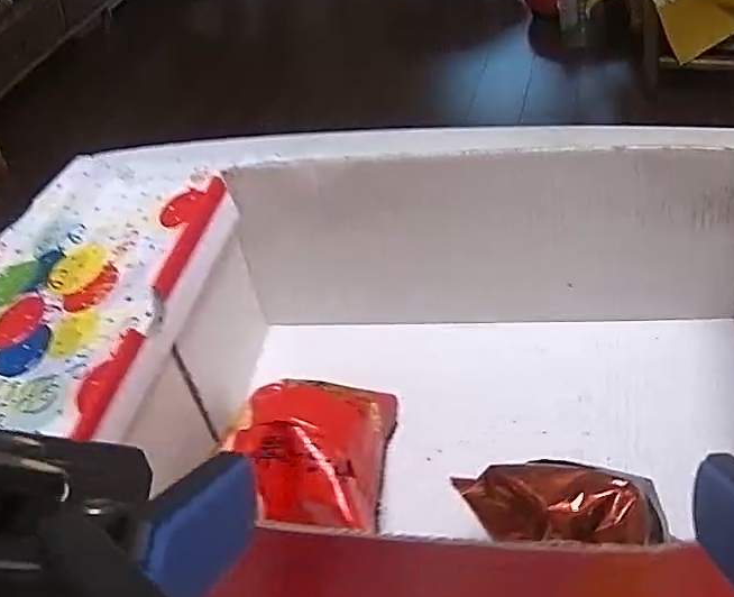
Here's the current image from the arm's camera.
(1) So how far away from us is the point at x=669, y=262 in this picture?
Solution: 42.8 cm or so.
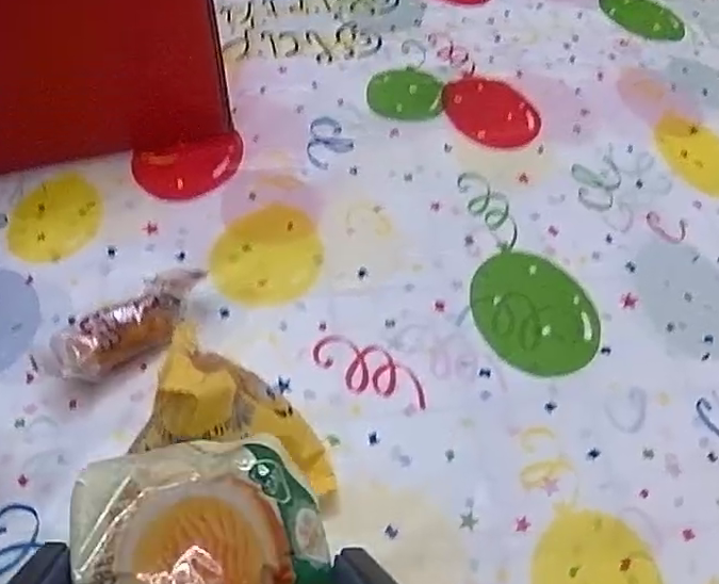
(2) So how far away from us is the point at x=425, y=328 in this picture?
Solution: 26.1 cm or so.
